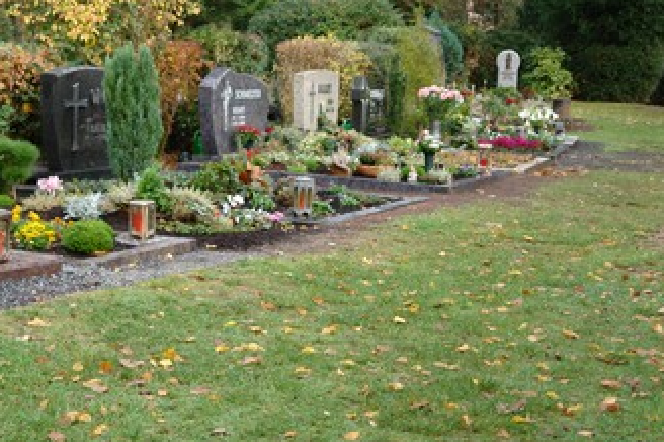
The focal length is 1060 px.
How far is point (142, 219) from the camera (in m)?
9.984
